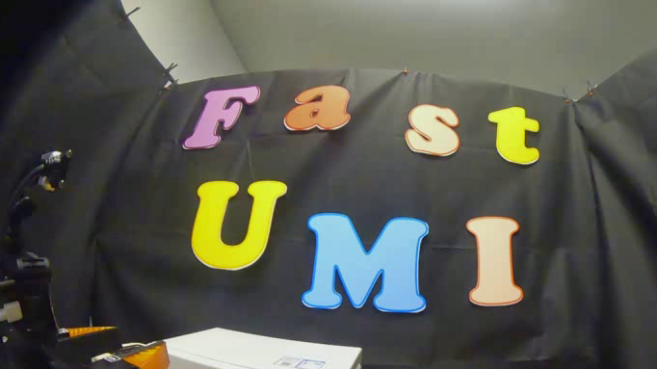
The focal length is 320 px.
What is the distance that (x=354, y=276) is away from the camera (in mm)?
804

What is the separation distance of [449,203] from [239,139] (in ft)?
2.498

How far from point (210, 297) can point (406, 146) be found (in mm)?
802

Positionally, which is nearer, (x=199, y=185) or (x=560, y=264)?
(x=560, y=264)

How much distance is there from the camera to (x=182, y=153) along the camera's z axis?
109.6cm

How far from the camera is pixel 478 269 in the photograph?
2.463 feet

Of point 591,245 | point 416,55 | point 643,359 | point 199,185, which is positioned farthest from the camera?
point 416,55

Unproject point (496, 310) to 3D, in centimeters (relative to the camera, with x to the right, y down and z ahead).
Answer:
(45.0, 38.8, 68.1)

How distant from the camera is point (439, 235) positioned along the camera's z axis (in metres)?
0.819

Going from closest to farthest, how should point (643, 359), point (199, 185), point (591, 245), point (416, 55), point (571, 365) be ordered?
1. point (643, 359)
2. point (571, 365)
3. point (591, 245)
4. point (199, 185)
5. point (416, 55)

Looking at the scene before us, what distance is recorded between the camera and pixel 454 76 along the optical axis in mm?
1123

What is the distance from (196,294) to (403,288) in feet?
2.093

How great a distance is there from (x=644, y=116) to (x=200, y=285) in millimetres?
1481

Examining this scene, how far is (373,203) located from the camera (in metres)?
0.895

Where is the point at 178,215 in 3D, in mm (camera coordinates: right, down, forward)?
(-527, 82, 984)

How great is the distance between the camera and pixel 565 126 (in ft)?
3.018

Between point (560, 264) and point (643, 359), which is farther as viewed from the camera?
point (560, 264)

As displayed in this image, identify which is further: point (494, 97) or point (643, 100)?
point (494, 97)

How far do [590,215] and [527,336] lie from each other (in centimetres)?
49.6

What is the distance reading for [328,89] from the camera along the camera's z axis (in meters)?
1.140

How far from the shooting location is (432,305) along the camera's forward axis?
0.728 metres

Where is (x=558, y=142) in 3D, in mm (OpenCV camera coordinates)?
(799, -227, 893)

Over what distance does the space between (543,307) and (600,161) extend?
61.2cm
